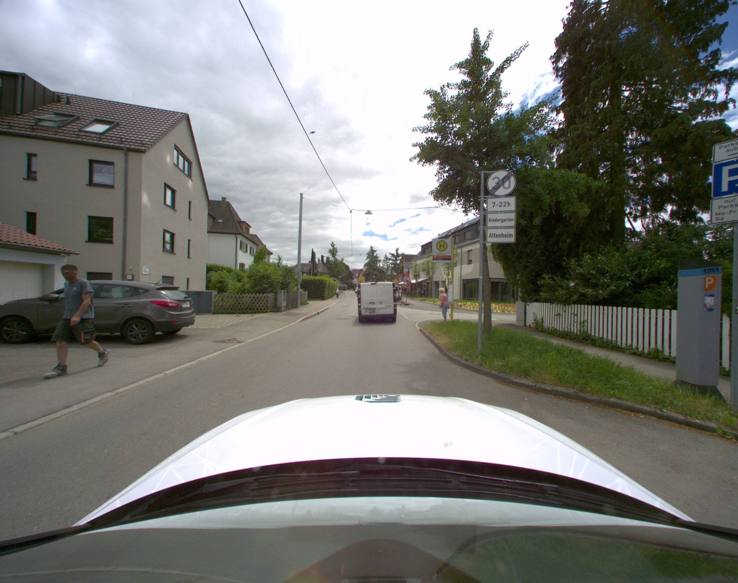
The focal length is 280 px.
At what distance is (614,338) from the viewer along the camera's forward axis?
23.7 ft

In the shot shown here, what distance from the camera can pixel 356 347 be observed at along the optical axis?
740 cm

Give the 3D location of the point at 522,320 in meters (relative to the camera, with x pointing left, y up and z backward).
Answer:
(-6.67, -1.35, -12.40)

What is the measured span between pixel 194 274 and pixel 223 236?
15356 mm

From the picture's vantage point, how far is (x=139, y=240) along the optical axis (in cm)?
1421

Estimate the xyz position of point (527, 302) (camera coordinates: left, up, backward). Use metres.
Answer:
(-6.66, -0.54, -11.99)

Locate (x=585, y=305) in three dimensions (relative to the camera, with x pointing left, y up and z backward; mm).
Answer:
(-6654, -469, -8678)

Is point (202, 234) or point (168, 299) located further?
point (202, 234)

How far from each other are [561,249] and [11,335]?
17.4m

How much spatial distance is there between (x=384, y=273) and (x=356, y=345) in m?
71.6

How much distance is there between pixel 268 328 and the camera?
11470mm

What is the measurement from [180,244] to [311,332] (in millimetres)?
14210

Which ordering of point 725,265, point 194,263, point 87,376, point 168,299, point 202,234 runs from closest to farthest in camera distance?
point 87,376
point 725,265
point 168,299
point 194,263
point 202,234

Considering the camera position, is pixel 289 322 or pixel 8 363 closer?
pixel 8 363

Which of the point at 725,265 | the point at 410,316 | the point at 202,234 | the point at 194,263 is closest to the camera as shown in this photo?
the point at 725,265

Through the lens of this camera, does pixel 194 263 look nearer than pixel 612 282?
No

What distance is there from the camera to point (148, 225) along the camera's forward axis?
1490 cm

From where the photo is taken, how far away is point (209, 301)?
590 inches

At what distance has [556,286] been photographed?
377 inches

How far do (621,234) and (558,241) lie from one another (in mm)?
1919

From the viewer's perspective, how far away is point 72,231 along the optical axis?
13553 millimetres

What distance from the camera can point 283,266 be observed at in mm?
19325

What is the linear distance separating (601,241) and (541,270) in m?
2.13
